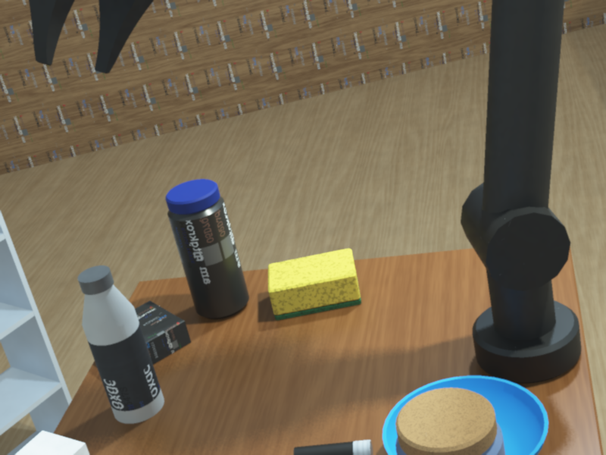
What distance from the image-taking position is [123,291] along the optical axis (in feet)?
9.14

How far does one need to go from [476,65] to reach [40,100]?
5.432ft

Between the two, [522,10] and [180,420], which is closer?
[522,10]

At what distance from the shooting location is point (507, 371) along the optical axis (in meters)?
0.88

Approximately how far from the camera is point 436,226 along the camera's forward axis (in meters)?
2.75

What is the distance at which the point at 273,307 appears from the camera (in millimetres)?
1056

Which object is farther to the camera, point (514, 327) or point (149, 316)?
point (149, 316)

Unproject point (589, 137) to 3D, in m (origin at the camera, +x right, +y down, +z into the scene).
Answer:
(0.877, -0.275, 3.060)

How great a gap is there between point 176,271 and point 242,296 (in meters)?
1.76

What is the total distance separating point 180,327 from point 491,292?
0.34 m

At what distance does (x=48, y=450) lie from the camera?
851mm

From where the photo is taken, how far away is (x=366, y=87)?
3.87 metres

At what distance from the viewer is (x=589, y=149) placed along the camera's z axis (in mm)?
2990

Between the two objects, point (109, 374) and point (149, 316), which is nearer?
point (109, 374)

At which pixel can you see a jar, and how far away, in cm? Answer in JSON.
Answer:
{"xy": [207, 249], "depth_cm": 104.5}

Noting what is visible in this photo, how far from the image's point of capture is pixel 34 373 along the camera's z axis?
2.13m

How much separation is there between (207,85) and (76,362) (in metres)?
1.59

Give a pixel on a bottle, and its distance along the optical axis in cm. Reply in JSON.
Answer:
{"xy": [119, 348], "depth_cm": 91.5}

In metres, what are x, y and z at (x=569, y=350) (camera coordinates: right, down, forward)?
(0.234, 0.108, 0.877)
